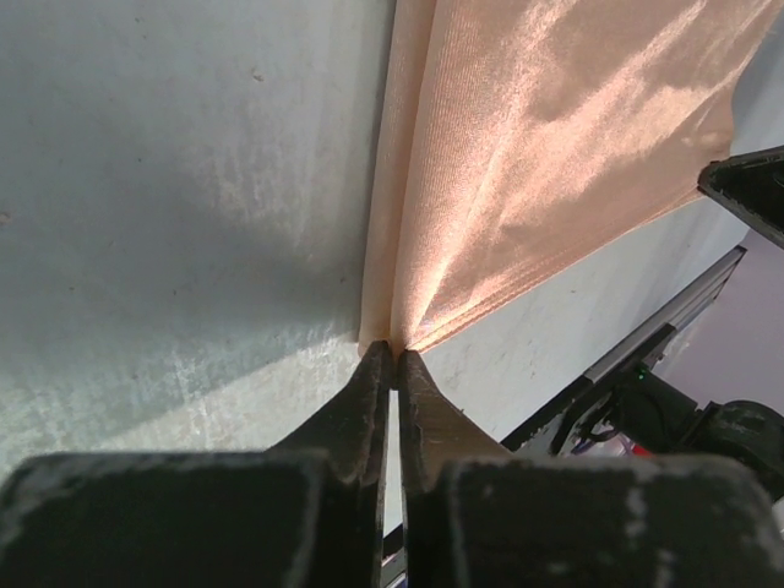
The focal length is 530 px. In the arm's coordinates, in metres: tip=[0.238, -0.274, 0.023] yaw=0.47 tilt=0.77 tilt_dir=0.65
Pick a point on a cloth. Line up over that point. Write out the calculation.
Cloth: at (556, 119)
Going straight down, the gripper lands at: (364, 333)
Error right in the picture ≈ 0.079 m
Error up in the picture ≈ 0.042 m
Picture right, in the arm's axes = (cos(yaw), sin(yaw)) = (cos(0.47), sin(0.47)) = (0.892, 0.453)
Picture up, in the arm's axes = (-sin(yaw), cos(yaw)) = (-0.453, 0.892)
Move = error right × picture right + error up × picture up = 0.079 × (0.892, 0.453) + 0.042 × (-0.453, 0.892) = (0.051, 0.073) m
New position = tip + move = (0.238, -0.274) + (0.051, 0.073) = (0.289, -0.201) m
Length of the move = √(0.051² + 0.073²) = 0.089 m
Lined up before moving (within 0.02 m)? 0.089 ≥ 0.02, so no
